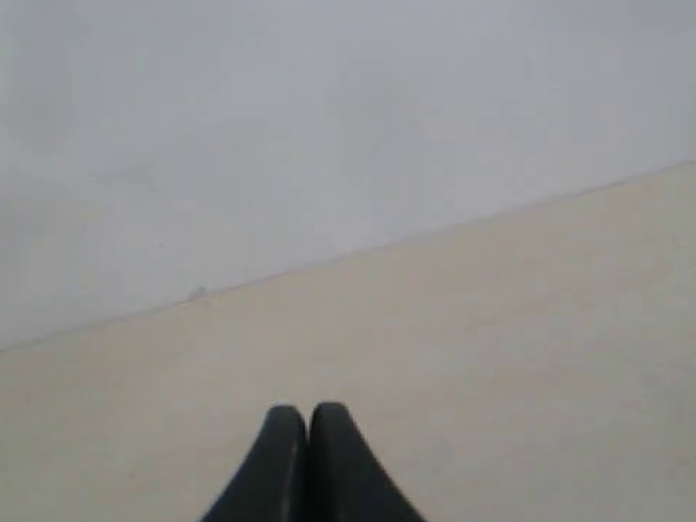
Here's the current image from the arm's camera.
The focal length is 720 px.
Operator: For the spot at (539, 264) and the spot at (173, 285), whose distance to the camera is larger? Format: JSON
Robot: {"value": "spot at (173, 285)"}
Operator: Compared to the spot at (642, 434), how much farther from the lens is the spot at (431, 142) in inches? Format: JSON
Robot: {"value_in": 9.1}
Operator: What is the distance between the camera and the spot at (474, 305) in inches? Format: JSON
Robot: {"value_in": 22.1}
Operator: Can you tell if the spot at (380, 228) is closer to the camera than the spot at (243, 516)? Format: JSON
Robot: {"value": false}
